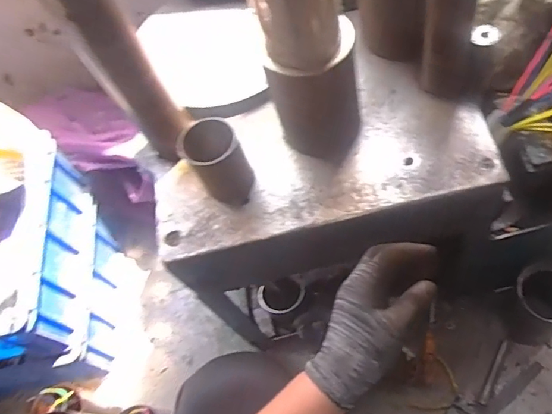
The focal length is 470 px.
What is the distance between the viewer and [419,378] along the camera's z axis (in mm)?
837

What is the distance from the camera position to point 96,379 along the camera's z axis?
1008 millimetres

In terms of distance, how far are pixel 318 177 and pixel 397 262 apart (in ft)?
0.779

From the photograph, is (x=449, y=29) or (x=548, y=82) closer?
(x=449, y=29)

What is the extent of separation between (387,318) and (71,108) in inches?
39.94

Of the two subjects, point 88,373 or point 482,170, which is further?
point 88,373

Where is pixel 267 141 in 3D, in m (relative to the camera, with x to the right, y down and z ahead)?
(-0.004, -0.096, 0.724)

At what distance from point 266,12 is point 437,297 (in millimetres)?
663

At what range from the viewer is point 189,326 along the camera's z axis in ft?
3.456

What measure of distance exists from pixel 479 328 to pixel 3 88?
1.219 m

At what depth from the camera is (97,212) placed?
1.100 meters

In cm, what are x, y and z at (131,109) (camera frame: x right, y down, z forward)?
(-16.6, -11.6, 63.0)

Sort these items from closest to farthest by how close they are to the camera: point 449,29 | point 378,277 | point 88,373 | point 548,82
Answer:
point 378,277
point 449,29
point 548,82
point 88,373

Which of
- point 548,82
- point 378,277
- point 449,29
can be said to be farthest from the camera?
point 548,82

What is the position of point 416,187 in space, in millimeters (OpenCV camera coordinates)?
(188, -26, 598)

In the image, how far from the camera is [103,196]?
110.2cm

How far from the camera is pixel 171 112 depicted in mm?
653

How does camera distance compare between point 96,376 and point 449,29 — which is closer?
point 449,29

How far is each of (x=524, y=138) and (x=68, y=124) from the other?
0.960 meters

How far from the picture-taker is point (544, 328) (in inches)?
33.37

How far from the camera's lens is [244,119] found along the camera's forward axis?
69.7cm

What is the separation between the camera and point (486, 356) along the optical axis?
834 mm

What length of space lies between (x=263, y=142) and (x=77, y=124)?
628 millimetres
